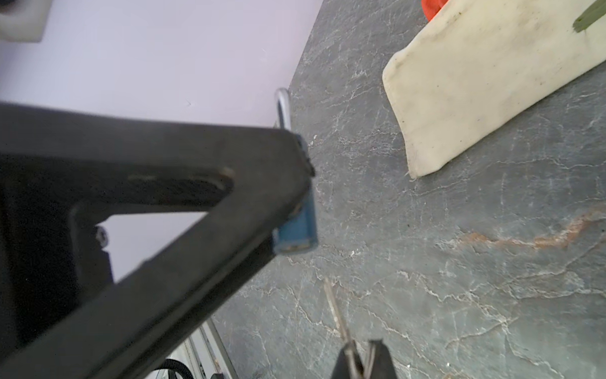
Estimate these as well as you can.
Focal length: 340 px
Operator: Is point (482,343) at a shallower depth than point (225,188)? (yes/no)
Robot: no
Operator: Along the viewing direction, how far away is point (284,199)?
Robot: Looks like 0.074 meters.
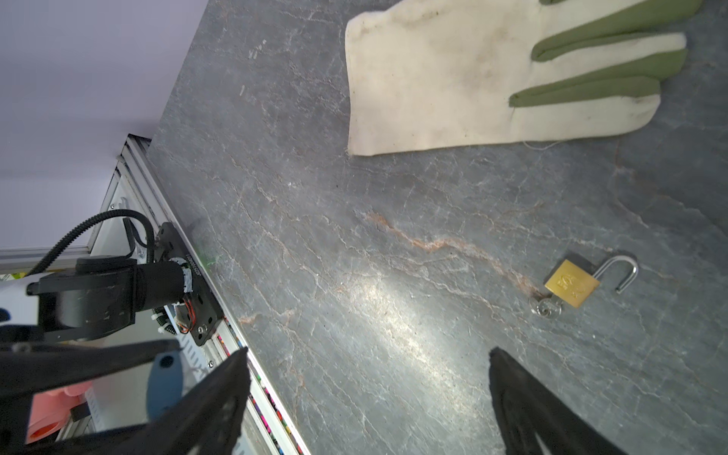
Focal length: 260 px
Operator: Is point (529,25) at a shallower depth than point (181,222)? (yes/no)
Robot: yes
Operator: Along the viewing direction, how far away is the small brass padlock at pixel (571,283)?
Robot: Looks like 0.186 meters.
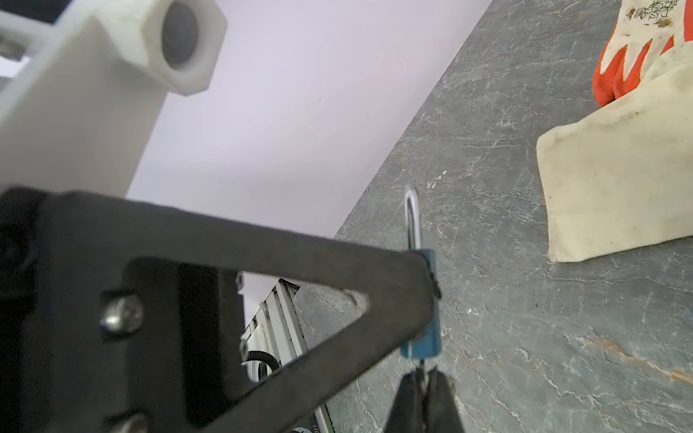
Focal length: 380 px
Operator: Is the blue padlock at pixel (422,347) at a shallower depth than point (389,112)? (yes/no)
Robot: yes
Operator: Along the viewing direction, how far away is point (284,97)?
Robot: Looks like 0.612 meters.
